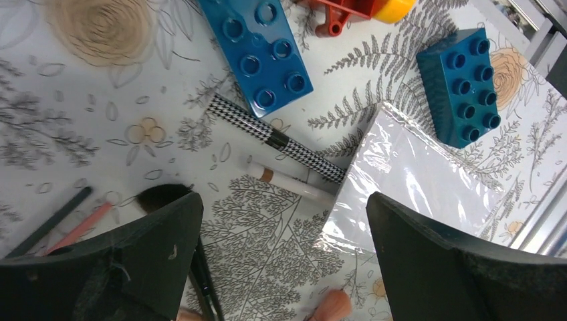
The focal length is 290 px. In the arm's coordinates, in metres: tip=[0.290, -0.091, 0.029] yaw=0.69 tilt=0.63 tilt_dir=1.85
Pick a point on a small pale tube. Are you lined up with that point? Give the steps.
Small pale tube: pixel (265, 174)
Where the gripper would land if lowered straight down: (275, 185)
Gap right in the image ~ -0.006 m
Gap up in the image ~ 0.007 m
Image right, in the arm's axes = (cos(yaw), sin(yaw)) = (cos(0.69), sin(0.69)) = (0.771, 0.637)
Image up, in the arm's axes = (-sin(yaw), cos(yaw)) = (-0.637, 0.771)
Move = gap right * image right + gap up * image up = -0.006 * (0.771, 0.637) + 0.007 * (-0.637, 0.771) = (-0.009, 0.002) m
Target = tip + move = (0.290, -0.091) + (-0.009, 0.002) = (0.281, -0.089) m
Distance to move = sqrt((-0.009)**2 + 0.002**2) = 0.009 m
Lined up (within 0.02 m)? 0.009 < 0.02, so yes
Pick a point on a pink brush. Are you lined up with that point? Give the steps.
Pink brush: pixel (93, 219)
Where the gripper would land if lowered straight down: (275, 185)
Gap right in the image ~ -0.097 m
Gap up in the image ~ -0.009 m
Image right, in the arm's axes = (cos(yaw), sin(yaw)) = (cos(0.69), sin(0.69)) = (0.771, 0.637)
Image up, in the arm's axes = (-sin(yaw), cos(yaw)) = (-0.637, 0.771)
Move = gap right * image right + gap up * image up = -0.097 * (0.771, 0.637) + (-0.009) * (-0.637, 0.771) = (-0.069, -0.069) m
Target = tip + move = (0.290, -0.091) + (-0.069, -0.069) = (0.221, -0.160) m
Distance to move = sqrt((-0.069)**2 + (-0.069)**2) = 0.098 m
Lined up (within 0.02 m)? 0.098 >= 0.02, so no
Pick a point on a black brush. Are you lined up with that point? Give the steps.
Black brush: pixel (160, 194)
Where the gripper would land if lowered straight down: (275, 185)
Gap right in the image ~ -0.061 m
Gap up in the image ~ 0.003 m
Image right, in the arm's axes = (cos(yaw), sin(yaw)) = (cos(0.69), sin(0.69)) = (0.771, 0.637)
Image up, in the arm's axes = (-sin(yaw), cos(yaw)) = (-0.637, 0.771)
Move = gap right * image right + gap up * image up = -0.061 * (0.771, 0.637) + 0.003 * (-0.637, 0.771) = (-0.049, -0.037) m
Target = tip + move = (0.290, -0.091) + (-0.049, -0.037) = (0.241, -0.128) m
Distance to move = sqrt((-0.049)**2 + (-0.037)**2) = 0.061 m
Lined up (within 0.02 m)? 0.061 >= 0.02, so no
